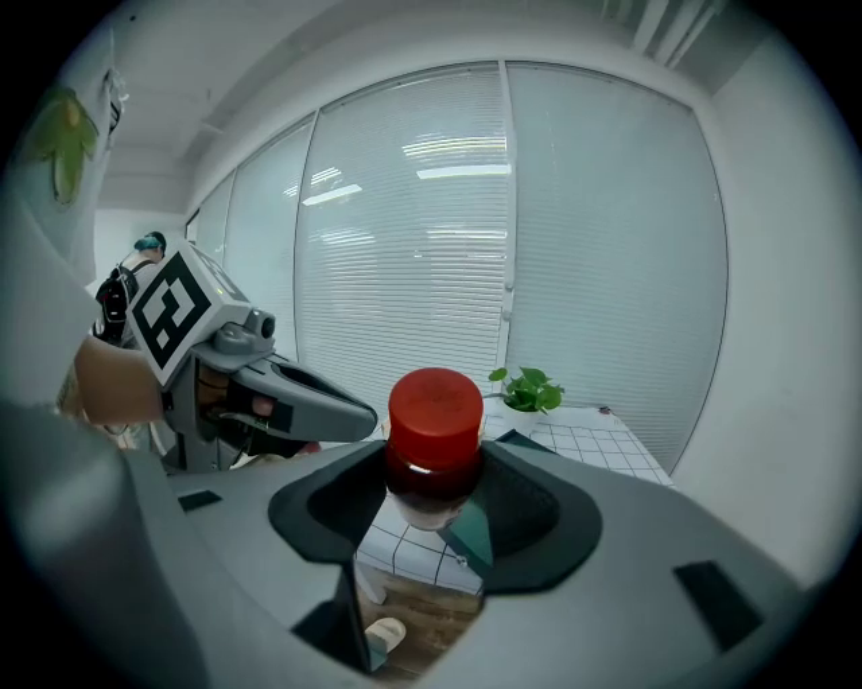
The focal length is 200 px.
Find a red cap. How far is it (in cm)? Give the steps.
Position in the image: (435, 405)
Endpoints: (436, 369), (436, 470)
Span in pixels = 470 - 369 = 101 px
Actual span ≈ 4.3 cm
Depth = focal length · actual span / span in pixels = 200 · 4.3 / 101 = 8.5 cm
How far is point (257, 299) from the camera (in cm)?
113.2
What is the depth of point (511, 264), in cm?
66.2
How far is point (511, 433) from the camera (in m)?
0.417
